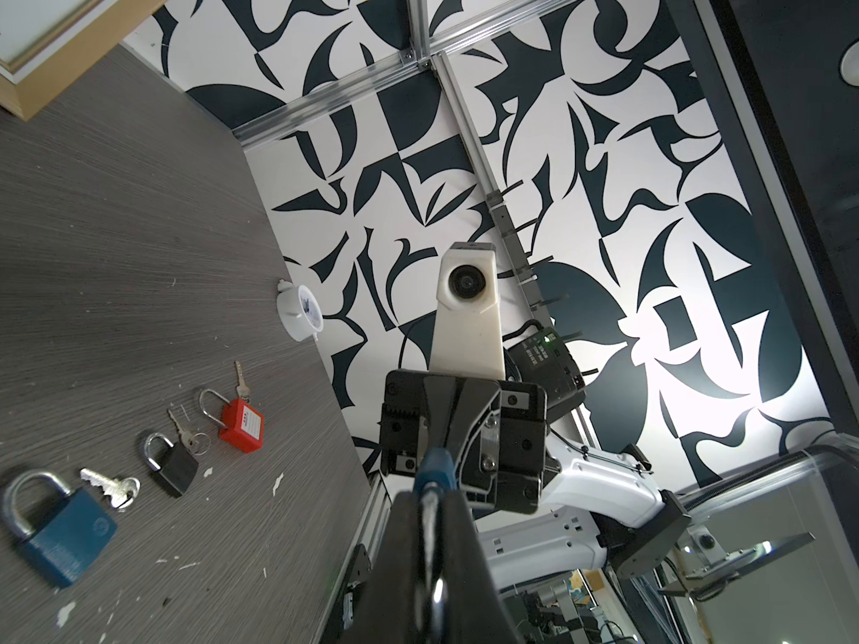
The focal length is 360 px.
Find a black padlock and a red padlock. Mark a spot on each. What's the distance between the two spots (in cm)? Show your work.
Black padlock: pixel (174, 473), depth ≈ 29.4 cm
Red padlock: pixel (242, 421), depth ≈ 38.2 cm
Difference across the image ≈ 1.7 cm
Depth difference = 38.2 - 29.4 = 8.8 cm
Total distance = sqrt(difference across the image^2 + depth difference^2) = sqrt(1.7^2 + 8.8^2) = 9.0 cm
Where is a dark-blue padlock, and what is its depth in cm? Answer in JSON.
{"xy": [70, 540], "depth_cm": 20.9}
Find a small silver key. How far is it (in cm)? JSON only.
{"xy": [195, 441], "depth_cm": 34.0}
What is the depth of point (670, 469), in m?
0.75
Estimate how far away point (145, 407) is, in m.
0.30
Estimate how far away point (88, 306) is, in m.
0.29
